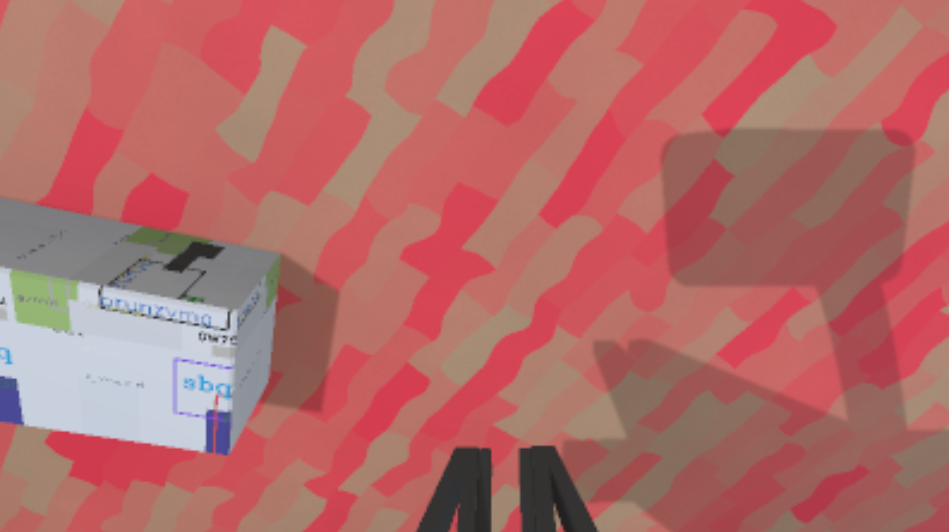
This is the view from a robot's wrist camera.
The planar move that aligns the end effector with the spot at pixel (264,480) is eight centimetres to the left and eight centimetres down.
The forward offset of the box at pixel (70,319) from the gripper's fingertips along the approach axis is four centimetres.
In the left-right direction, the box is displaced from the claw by nine centimetres to the left.
